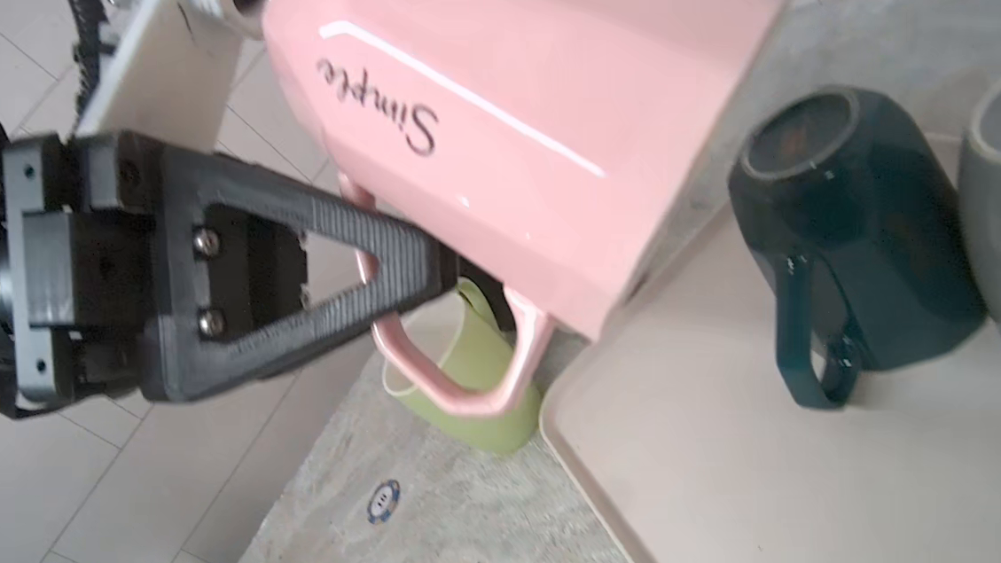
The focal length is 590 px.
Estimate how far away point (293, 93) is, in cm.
15.6
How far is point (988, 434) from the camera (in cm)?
24.4
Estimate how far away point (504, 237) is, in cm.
13.6
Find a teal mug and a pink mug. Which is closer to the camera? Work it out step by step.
Teal mug: pixel (844, 202), depth ≈ 24.1 cm
Pink mug: pixel (512, 58), depth ≈ 12.1 cm
Comparison: 12.1 < 24.1
Closer: pink mug
